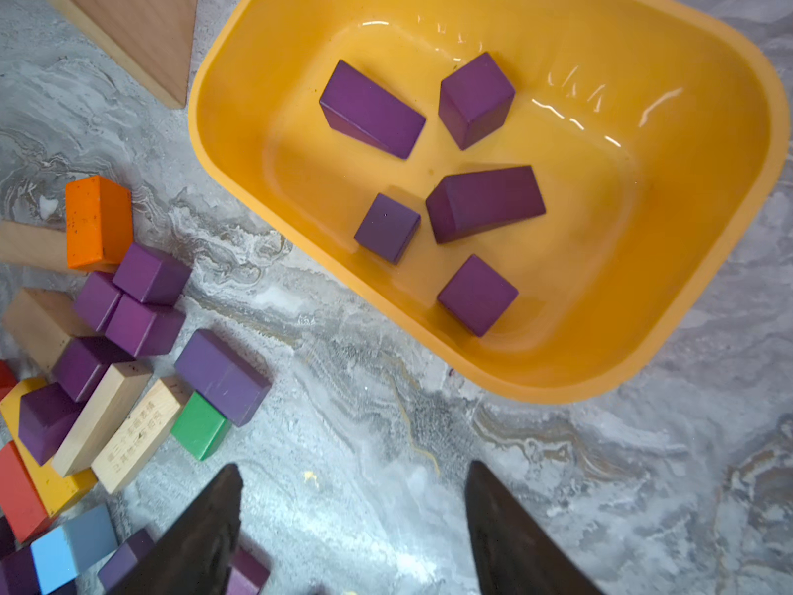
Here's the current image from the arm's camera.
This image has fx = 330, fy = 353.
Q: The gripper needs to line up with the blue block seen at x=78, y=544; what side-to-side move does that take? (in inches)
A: 6.7 inches left
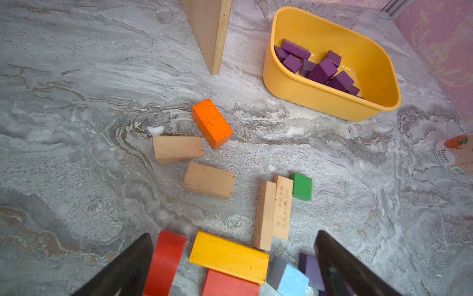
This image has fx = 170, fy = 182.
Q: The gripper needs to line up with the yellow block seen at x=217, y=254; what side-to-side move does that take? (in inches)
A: 0.8 inches left
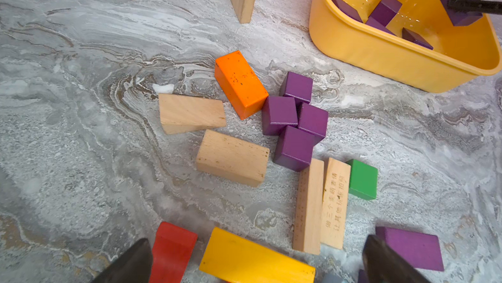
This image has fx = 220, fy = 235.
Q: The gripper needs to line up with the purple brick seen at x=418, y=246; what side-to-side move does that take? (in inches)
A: 6.0 inches right
